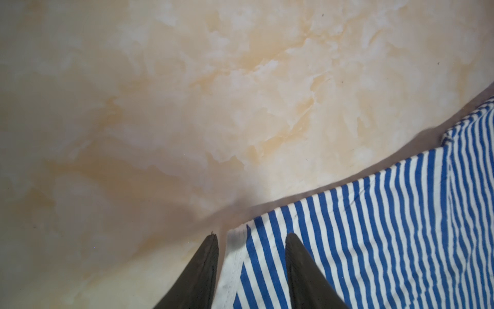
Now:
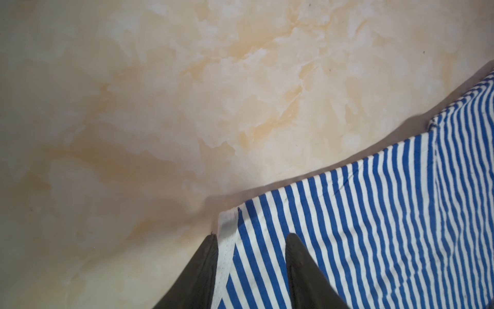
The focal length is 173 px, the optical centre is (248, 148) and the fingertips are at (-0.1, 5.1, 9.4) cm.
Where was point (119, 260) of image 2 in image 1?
[124, 277]
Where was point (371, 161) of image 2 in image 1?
[383, 176]
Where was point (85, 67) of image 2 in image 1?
[91, 79]
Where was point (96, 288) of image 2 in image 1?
[99, 306]
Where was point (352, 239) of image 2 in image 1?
[362, 256]
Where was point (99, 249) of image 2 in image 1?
[103, 266]
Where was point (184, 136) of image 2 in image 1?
[192, 150]
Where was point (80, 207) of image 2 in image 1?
[84, 224]
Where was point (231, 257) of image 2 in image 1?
[238, 275]
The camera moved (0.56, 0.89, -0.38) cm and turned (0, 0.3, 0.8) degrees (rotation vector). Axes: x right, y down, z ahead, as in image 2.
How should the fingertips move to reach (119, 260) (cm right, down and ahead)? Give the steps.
Match in image 1: (124, 277)
Lens distortion: small
With the camera's turn undone = (124, 277) rotated by (0, -0.3, -0.8) degrees = (124, 279)
Shift in y = 279 - 260 = 19 px
Pixels from centre = 279 - 148 = 131 px
Depth = (focal length * move down - pixels from centre * move ahead) / shift = (173 * 0.89 - 131 * (-0.38)) / 19 = (153.97 - (-49.78)) / 19 = 203.75 / 19 = 10.7 cm
Right of the camera ≈ -8.0 cm
Down from the camera ≈ 6.5 cm
From the fingertips = (right, down, depth) - fingertips = (-8.0, 6.5, 10.7) - (-0.1, 5.1, 9.4) = (-7.9, 1.4, 1.3) cm
Is that point where the fingertips would close? no
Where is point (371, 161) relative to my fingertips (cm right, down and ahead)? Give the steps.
Match in image 1: (383, 176)
Lens distortion: small, but non-square pixels can throw off triangulation
Estimated depth ≈ 14.0 cm
Right of the camera = (x - centre x) * depth / focal length = (371 - 248) * 14.0 / 173 = 10.0 cm
Down from the camera = (y - centre y) * depth / focal length = (161 - 148) * 14.0 / 173 = 1.1 cm
From the fingertips = (right, down, depth) - fingertips = (10.0, 1.1, 14.0) - (-0.1, 5.1, 9.4) = (10.1, -4.0, 4.6) cm
Is that point where the fingertips would close? no
